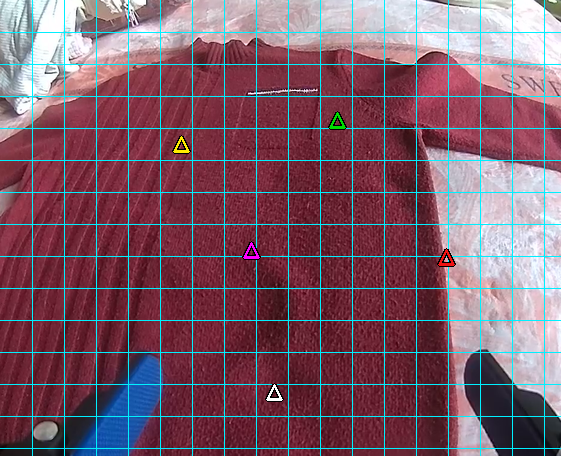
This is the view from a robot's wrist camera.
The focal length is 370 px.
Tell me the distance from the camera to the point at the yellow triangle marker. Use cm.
38.6cm.

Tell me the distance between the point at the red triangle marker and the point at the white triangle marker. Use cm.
17.0cm.

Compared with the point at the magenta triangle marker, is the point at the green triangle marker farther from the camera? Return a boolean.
True

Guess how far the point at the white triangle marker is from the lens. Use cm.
22.9cm.

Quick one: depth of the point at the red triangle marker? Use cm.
27.6cm.

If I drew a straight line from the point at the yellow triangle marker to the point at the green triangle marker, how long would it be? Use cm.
16.9cm.

